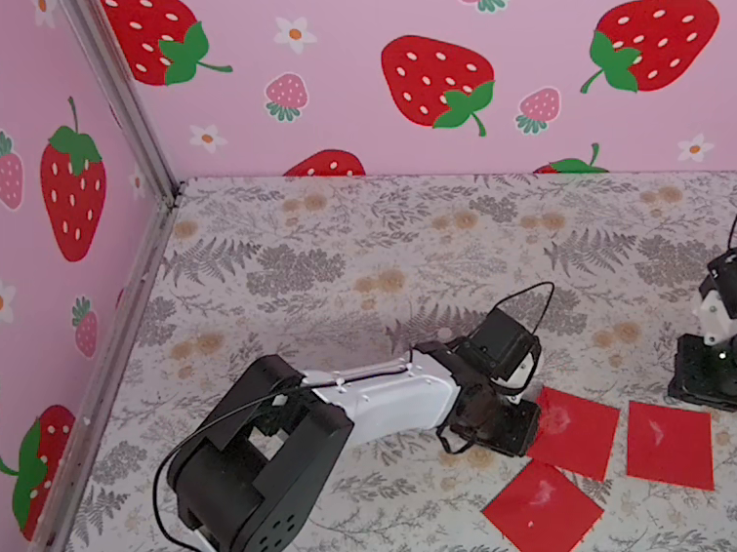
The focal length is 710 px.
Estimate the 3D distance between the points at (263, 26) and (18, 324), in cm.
51.7
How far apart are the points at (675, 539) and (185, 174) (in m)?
0.970
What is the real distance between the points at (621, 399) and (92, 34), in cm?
89.7
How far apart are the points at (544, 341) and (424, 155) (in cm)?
40.1
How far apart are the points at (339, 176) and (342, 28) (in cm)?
27.7
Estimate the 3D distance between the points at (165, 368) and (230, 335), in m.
0.099
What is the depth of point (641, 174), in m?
1.265
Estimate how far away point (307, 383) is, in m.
0.543
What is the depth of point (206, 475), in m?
0.510
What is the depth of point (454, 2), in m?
1.016
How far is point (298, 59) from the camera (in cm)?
108.3
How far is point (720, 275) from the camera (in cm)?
69.6
